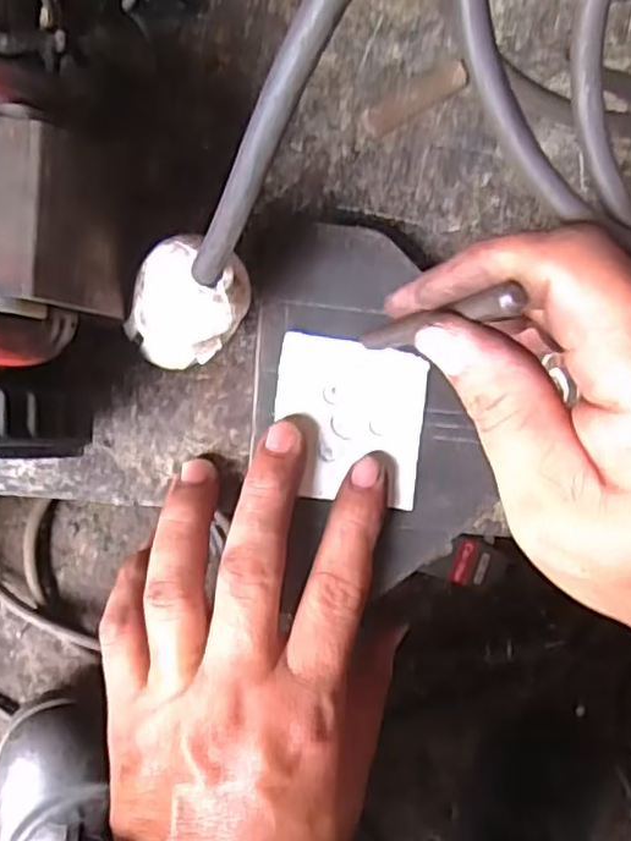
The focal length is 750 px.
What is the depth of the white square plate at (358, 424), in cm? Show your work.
Endpoints: (350, 339), (327, 500)
True span ≈ 6.0 cm
Apparent span = sqrt((350 - 327)^2 + (500 - 339)^2) = 163 px
Distance from the camera = focal length * true span / apparent span = 750 * 6.0 / 163 = 27.6 cm
